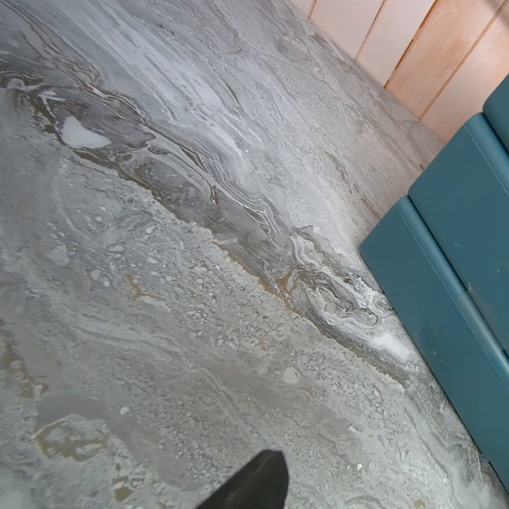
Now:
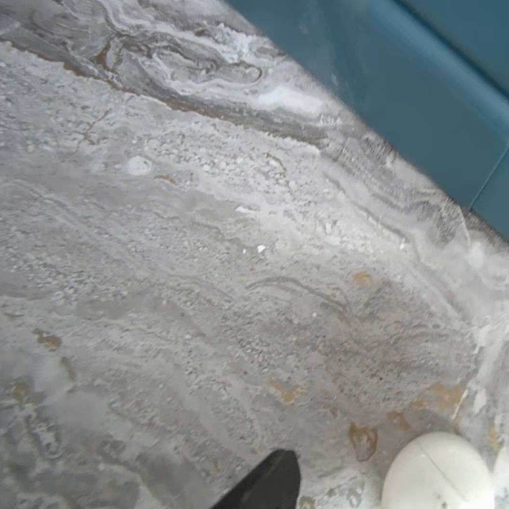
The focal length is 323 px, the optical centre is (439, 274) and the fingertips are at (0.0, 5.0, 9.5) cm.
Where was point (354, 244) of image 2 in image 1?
[417, 473]
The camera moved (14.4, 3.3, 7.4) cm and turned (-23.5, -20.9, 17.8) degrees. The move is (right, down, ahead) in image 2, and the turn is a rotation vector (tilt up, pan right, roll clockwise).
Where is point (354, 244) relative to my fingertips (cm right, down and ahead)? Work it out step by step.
In image 1: (417, 473)
Lens distortion: small
With the camera's turn undone = (417, 473) rotated by (23.5, 20.9, -17.8) degrees = (571, 308)
Disparity in x = 571 - 354 = 217 px
Pixels from centre = 571 - 439 = 132 px
Depth = (focal length * move right - pixels from centre * move ahead) / disparity = (323 * 14.4 - 132 * 7.4) / 217 = (4651.2 - 976.8) / 217 = 3674.4 / 217 = 16.9 cm
Right of the camera = (x - centre x) * depth / focal length = (354 - 439) * 16.9 / 323 = -4.4 cm
Down from the camera = (y - centre y) * depth / focal length = (244 - 274) * 16.9 / 323 = -1.6 cm
From the fingertips = (right, down, depth) - fingertips = (-4.4, -1.6, 16.9) - (0.0, 5.0, 9.5) = (-4.4, -6.6, 7.4) cm
Between the fingers? no
